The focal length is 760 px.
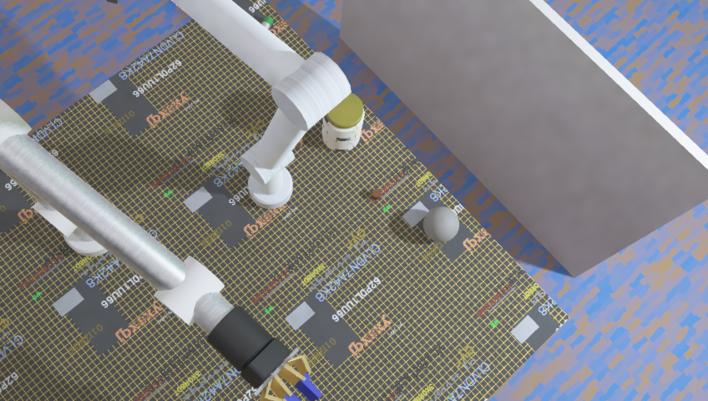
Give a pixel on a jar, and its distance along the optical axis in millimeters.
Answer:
(343, 124), 1371 millimeters

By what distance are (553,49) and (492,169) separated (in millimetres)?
599

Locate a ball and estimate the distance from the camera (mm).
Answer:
(441, 224), 1392 mm

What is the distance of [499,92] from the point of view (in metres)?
1.729

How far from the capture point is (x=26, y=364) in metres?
1.331

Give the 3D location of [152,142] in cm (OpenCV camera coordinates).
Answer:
(-38.9, -11.2, 147.0)

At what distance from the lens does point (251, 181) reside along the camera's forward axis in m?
1.423

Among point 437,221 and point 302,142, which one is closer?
point 437,221

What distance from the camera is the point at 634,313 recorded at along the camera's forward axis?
2.053 m

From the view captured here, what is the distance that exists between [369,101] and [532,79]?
681 millimetres

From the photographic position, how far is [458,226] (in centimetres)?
141.6

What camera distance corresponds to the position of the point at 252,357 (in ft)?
3.664

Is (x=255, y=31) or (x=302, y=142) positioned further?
(x=302, y=142)

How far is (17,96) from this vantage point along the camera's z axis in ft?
6.948

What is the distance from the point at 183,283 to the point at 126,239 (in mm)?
105

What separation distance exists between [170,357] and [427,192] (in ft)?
1.853

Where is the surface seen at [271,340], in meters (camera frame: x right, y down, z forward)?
(-0.124, 0.211, 1.151)

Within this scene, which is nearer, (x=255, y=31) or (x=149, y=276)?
(x=255, y=31)

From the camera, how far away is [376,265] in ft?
4.683
